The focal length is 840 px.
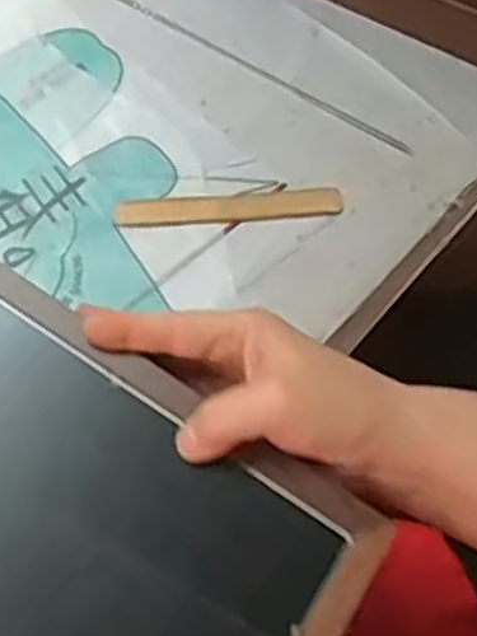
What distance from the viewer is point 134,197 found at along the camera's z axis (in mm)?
547

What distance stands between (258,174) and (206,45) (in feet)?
0.436

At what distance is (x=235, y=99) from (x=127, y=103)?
77 millimetres

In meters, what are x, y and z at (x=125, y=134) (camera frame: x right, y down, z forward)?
(-0.079, -0.127, 0.571)

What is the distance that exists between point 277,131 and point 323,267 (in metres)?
0.108

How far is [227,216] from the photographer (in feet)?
1.765

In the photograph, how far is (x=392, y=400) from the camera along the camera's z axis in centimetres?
37.2

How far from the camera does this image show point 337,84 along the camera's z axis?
586mm

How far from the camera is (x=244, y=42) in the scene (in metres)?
0.614

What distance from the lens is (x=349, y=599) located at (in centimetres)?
35.4

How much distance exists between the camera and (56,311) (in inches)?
15.57

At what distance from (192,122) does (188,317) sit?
0.237 m

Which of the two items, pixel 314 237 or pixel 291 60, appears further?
pixel 291 60

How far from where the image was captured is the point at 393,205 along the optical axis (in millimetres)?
543

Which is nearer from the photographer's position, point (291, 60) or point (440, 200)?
point (440, 200)

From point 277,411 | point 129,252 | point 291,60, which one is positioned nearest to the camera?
point 277,411

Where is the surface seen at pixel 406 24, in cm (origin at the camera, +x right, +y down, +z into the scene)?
(12.6, -21.9, 61.0)

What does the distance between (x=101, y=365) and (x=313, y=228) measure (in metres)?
0.200

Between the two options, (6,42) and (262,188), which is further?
(6,42)

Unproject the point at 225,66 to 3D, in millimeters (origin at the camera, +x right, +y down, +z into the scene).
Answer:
(-9, -186, 604)

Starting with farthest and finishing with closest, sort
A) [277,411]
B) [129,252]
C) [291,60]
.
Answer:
[291,60] > [129,252] > [277,411]

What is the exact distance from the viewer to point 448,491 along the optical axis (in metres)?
0.380

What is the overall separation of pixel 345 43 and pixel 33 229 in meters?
0.267
